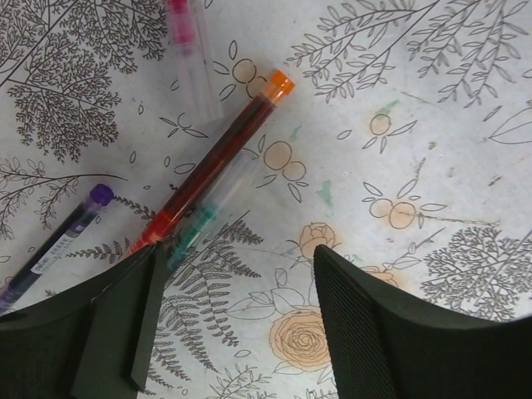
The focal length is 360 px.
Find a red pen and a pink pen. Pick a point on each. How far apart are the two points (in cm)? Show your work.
Red pen: pixel (247, 124), depth ≈ 14.2 cm
Pink pen: pixel (208, 104), depth ≈ 14.7 cm
Offset in the image plane ≈ 1.9 cm
Depth offset = 14.7 - 14.2 = 0.5 cm
Distance = √(offset in the image plane² + depth offset²) = √(1.9² + 0.5²) = 2.0 cm
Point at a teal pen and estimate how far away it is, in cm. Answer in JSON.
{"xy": [229, 190], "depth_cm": 15.4}
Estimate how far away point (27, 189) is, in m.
0.17
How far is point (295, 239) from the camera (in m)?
0.17
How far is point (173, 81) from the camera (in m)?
0.14
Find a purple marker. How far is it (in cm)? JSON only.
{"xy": [81, 218], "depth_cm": 16.2}
